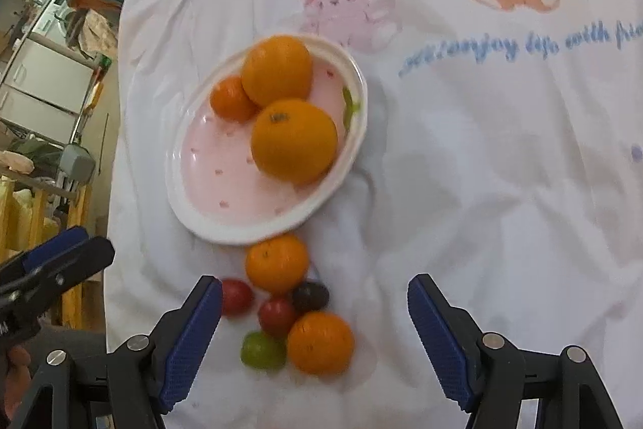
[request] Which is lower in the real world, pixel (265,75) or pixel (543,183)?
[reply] pixel (543,183)
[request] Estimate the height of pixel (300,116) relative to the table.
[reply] 0.029 m
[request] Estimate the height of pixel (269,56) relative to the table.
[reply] 0.031 m
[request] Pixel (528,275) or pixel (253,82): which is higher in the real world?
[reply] pixel (253,82)
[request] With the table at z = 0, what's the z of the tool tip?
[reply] 0.067 m
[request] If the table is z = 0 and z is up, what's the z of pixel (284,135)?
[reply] 0.033 m
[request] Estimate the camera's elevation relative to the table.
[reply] 0.190 m
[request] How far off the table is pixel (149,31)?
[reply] 0.021 m
